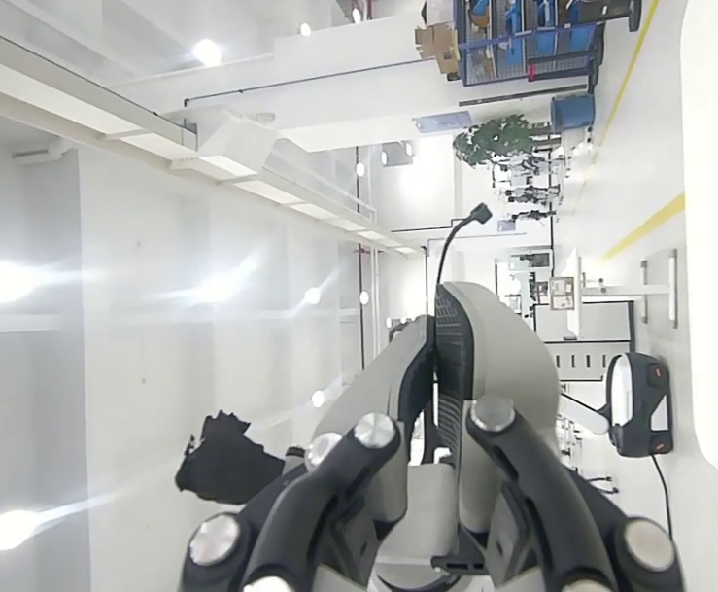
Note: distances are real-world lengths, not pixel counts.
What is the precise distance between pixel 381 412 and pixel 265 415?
20.897 ft

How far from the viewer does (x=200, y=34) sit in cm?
553.6

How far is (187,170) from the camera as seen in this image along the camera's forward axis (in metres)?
5.163

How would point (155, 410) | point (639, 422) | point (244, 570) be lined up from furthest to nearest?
1. point (155, 410)
2. point (639, 422)
3. point (244, 570)

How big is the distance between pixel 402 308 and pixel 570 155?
3960 millimetres

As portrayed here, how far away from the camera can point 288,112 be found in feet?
16.852

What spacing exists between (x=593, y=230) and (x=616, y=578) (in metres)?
5.567

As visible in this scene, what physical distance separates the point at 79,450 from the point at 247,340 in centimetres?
220.1

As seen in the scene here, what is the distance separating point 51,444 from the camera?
417.4 centimetres

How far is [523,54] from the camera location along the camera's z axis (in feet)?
14.970

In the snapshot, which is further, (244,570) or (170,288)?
(170,288)

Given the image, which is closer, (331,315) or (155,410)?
(155,410)

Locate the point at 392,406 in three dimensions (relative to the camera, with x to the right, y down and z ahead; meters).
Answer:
(0.009, 0.028, 0.108)

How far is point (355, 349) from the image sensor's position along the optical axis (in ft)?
26.565

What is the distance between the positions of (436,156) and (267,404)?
4.962m

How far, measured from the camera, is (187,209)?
17.632 ft

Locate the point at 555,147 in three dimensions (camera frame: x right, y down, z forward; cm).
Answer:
(281.2, -210.1, 578.6)

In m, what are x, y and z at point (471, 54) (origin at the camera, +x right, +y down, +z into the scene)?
(1.253, -2.591, 4.591)

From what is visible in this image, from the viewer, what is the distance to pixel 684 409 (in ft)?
6.976

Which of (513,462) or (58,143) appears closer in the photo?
(513,462)

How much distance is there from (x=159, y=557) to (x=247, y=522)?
561.5 centimetres

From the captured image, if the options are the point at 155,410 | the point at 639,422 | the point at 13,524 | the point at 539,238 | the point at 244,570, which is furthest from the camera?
the point at 539,238

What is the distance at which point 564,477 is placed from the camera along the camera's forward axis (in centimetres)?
8.1
